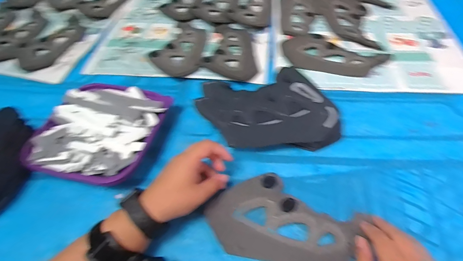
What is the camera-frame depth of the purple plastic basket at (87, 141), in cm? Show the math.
Edge pixels: (21, 161), (171, 98)
Physical size across the view ~ 26.4 cm
Size in pixels = sqrt((171 - 21)**2 + (161 - 98)**2) = 163 px
Focal length ~ 280 px
Depth = focal length * physical size / size in pixels = 280 * 26.4 / 163 = 45.3 cm
